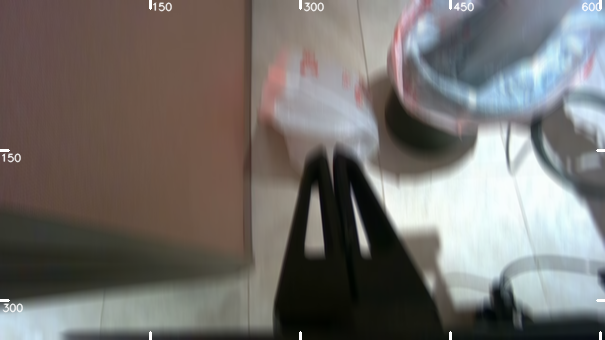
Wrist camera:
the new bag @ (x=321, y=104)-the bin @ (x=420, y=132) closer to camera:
The new bag.
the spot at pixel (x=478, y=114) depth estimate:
461 millimetres.
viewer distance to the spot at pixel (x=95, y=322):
629 millimetres.
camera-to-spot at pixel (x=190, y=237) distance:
358 millimetres.
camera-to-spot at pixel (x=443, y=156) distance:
730 millimetres.
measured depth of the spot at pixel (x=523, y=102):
451 millimetres.
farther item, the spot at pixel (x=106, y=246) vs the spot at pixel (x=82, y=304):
The spot at pixel (x=82, y=304).
